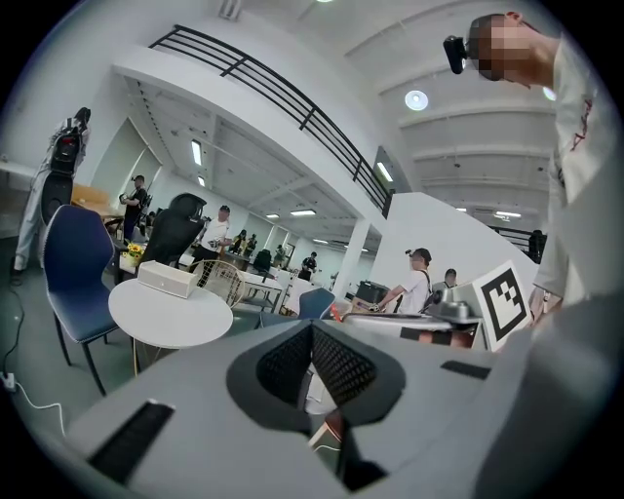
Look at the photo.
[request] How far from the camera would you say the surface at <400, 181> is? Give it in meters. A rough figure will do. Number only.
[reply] 4.55
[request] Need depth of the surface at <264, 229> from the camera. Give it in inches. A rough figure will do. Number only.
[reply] 212
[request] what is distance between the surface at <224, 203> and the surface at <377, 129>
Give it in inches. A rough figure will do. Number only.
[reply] 218
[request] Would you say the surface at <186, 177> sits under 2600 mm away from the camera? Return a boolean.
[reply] false
